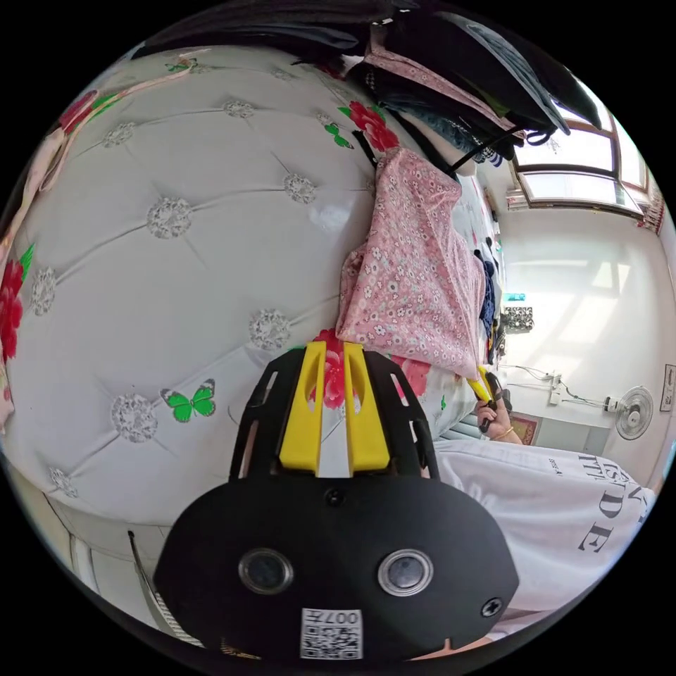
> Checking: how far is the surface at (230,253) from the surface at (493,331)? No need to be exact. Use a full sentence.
The distance of the surface at (230,253) from the surface at (493,331) is about 136 cm.
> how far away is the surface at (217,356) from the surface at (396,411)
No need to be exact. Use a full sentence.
As the crow flies, the surface at (396,411) to the surface at (217,356) is 13 cm.
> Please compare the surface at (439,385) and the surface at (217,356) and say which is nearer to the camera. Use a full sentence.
From the camera's viewpoint, the closer of the surface at (439,385) and the surface at (217,356) is the surface at (217,356).
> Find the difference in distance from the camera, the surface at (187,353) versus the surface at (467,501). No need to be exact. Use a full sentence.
The surface at (187,353) is farther from the camera than the surface at (467,501) by 8 cm.
